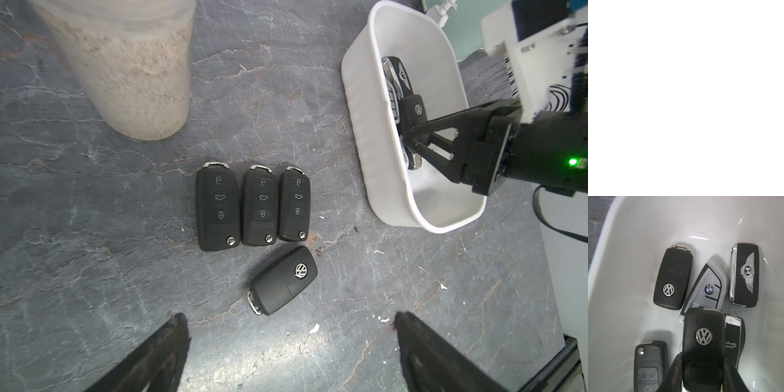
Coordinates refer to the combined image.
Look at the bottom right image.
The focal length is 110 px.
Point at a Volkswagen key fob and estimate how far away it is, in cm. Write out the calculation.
Pixel: (703, 332)
Edge pixels: (682, 349), (724, 350)
Size in pixels = √((724 - 682)² + (350 - 349)²) = 42 px
Real size ≈ 3.2 cm
Depth = focal length × real size / size in pixels = 110 × 3.2 / 42 = 8.4 cm
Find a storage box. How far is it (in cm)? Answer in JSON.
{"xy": [616, 264], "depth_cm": 8.0}
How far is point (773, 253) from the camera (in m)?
0.115
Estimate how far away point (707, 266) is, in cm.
12.5
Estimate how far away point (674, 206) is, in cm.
9.6
